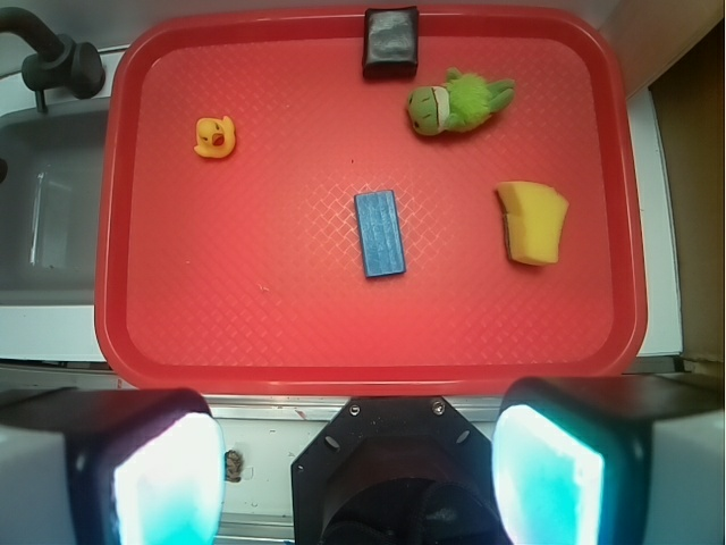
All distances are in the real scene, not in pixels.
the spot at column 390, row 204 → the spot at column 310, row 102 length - 0.108 meters
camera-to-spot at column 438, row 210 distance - 0.286 meters
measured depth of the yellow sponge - 0.251 meters
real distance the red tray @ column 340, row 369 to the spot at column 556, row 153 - 0.236 meters
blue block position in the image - column 380, row 233
